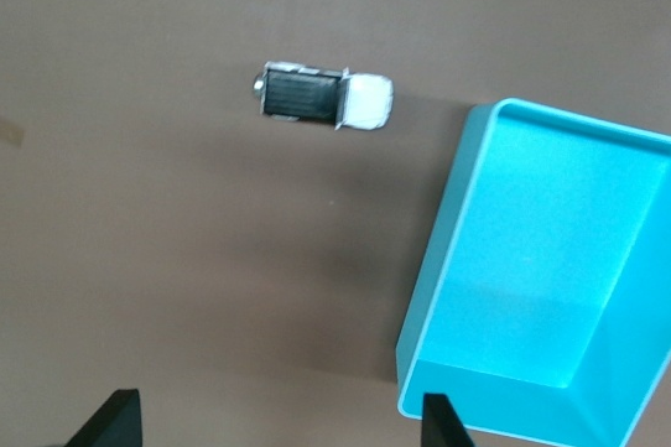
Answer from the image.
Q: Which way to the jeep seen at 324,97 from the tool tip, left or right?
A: Right.
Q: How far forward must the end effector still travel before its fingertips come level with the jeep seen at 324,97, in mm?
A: Roughly 303 mm.
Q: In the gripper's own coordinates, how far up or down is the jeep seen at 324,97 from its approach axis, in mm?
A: Up: 151 mm.
